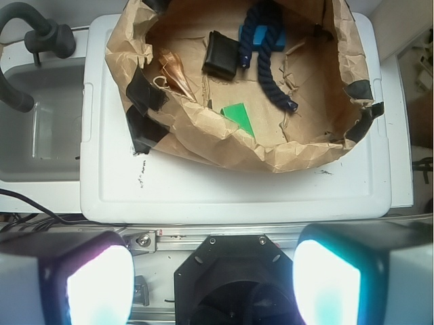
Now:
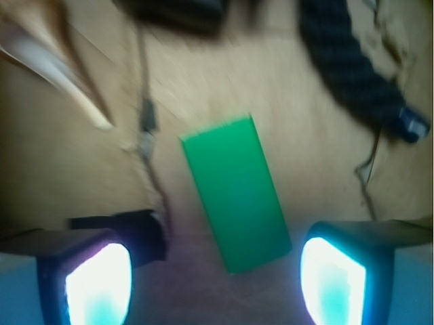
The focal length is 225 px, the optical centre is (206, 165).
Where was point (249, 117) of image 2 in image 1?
[242, 103]
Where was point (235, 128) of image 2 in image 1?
[238, 106]
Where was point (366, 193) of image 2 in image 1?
[284, 133]
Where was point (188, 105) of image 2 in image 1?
[222, 101]
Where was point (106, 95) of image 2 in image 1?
[195, 97]
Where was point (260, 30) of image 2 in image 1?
[246, 80]
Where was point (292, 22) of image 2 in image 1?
[256, 77]
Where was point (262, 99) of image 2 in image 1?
[246, 101]
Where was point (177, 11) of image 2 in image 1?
[221, 73]
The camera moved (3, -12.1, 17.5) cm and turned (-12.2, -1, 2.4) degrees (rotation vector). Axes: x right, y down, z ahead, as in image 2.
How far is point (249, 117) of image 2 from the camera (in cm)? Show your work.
Same point in image 1: (242, 103)
Lens distortion: small
Corrected for the turn = (242, 103) rotated by (12.2, 1, -2.4) degrees = (245, 45)
Disparity in y = 45 − 117 = -72 px
Pixels from centre = 45 − 165 = -120 px
Depth = (focal length × move down − pixels from centre × move ahead) ÷ disparity = (225 × (-12.1) − (-120) × 17.5) ÷ (-72) = (-2722.5 − (-2100)) ÷ (-72) = -622.5 ÷ (-72) = 8.6 cm
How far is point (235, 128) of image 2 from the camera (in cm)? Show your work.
Same point in image 1: (238, 106)
Lens distortion: small
Corrected for the turn = (238, 106) rotated by (12.2, 1, -2.4) degrees = (241, 49)
Disparity in y = 49 − 128 = -79 px
Pixels from centre = 49 − 165 = -116 px
Depth = (focal length × move down − pixels from centre × move ahead) ÷ disparity = (225 × (-12.1) − (-116) × 17.5) ÷ (-79) = (-2722.5 − (-2030)) ÷ (-79) = -692.5 ÷ (-79) = 8.8 cm
